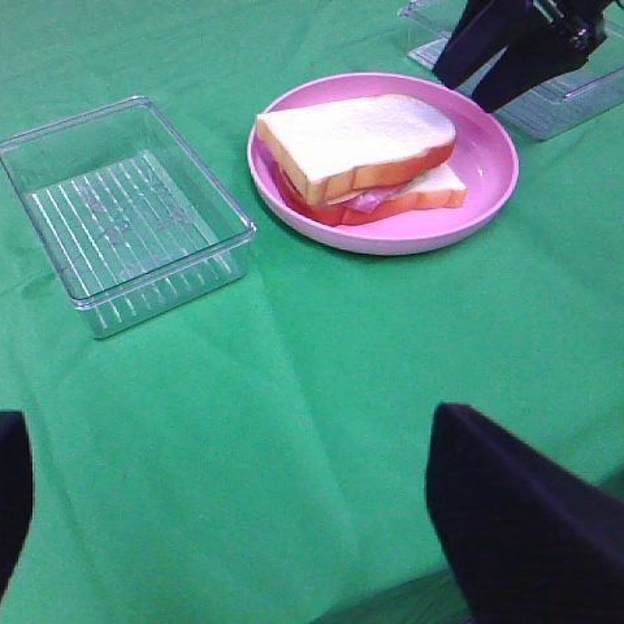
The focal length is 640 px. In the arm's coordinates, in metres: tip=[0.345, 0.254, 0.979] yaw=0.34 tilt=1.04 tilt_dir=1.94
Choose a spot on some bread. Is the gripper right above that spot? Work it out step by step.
Bread: at (341, 148)
Spot straight below the gripper: below the picture
Offset right in the picture ≈ 0.080 m
Offset up in the picture ≈ 0.329 m
Picture right, in the arm's axes = (cos(yaw), sin(yaw)) = (cos(0.34), sin(0.34)) = (0.943, 0.333)
Picture up, in the arm's axes = (-sin(yaw), cos(yaw)) = (-0.333, 0.943)
Move = offset right × picture right + offset up × picture up = 0.080 × (0.943, 0.333) + 0.329 × (-0.333, 0.943) = (-0.034, 0.337) m
Target = tip + move = (0.345, 0.254) + (-0.034, 0.337) = (0.311, 0.591) m
Length of the move = √((-0.034)² + 0.337²) = 0.339 m
Lined up (within 0.02 m)? 0.339 ≥ 0.02, so no
